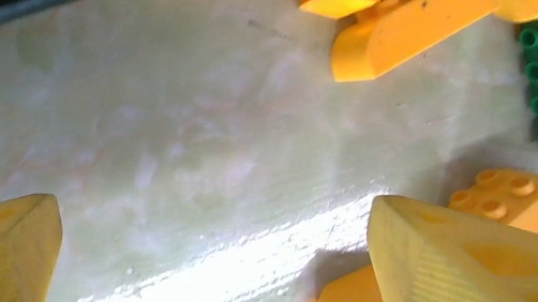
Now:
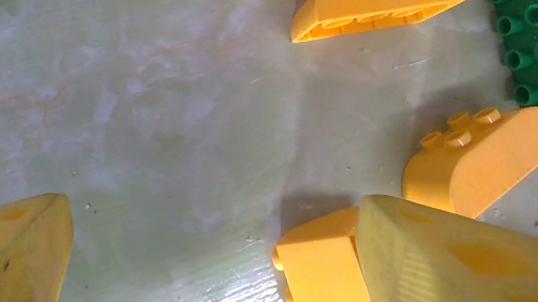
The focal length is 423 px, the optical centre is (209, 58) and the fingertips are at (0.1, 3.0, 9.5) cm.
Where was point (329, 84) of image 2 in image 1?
[365, 141]
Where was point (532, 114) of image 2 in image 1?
out of view
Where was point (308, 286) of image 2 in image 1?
out of view
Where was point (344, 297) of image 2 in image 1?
out of view
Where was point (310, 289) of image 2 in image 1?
out of view
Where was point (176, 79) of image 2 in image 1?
[216, 140]
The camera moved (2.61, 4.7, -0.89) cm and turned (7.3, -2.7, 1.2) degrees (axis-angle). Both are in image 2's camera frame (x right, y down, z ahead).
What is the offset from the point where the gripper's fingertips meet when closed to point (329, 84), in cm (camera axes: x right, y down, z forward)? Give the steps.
Match in image 1: (365, 141)
Lens distortion: small
With the camera's turn undone = (365, 141) rotated by (-7.3, 2.7, -1.2) degrees = (396, 197)
Parallax in y = 197 - 84 = 113 px
Pixels from centre = 197 - 58 = 139 px
Depth = (focal length * move down - pixels from centre * move ahead) / parallax = (423 * 4.7 - 139 * (-0.89)) / 113 = (1988.1 - (-123.71)) / 113 = 2111.81 / 113 = 18.7 cm
Right of the camera = (x - centre x) * depth / focal length = (329 - 209) * 18.7 / 423 = 5.3 cm
Down from the camera = (y - centre y) * depth / focal length = (84 - 58) * 18.7 / 423 = 1.1 cm
From the fingertips = (right, down, depth) - fingertips = (5.3, 1.1, 18.7) - (0.1, 3.0, 9.5) = (5.2, -1.9, 9.2) cm
Between the fingers? no
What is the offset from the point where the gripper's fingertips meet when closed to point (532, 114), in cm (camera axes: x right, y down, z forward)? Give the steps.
Match in image 1: out of view, so can't triangulate
Depth: about 15.8 cm
Right of the camera = (x - centre x) * depth / focal length = (532 - 209) * 15.8 / 423 = 12.1 cm
Down from the camera = (y - centre y) * depth / focal length = (114 - 58) * 15.8 / 423 = 2.1 cm
From the fingertips = (right, down, depth) - fingertips = (12.1, 2.1, 15.8) - (0.1, 3.0, 9.5) = (12.0, -0.9, 6.3) cm
Between the fingers? no
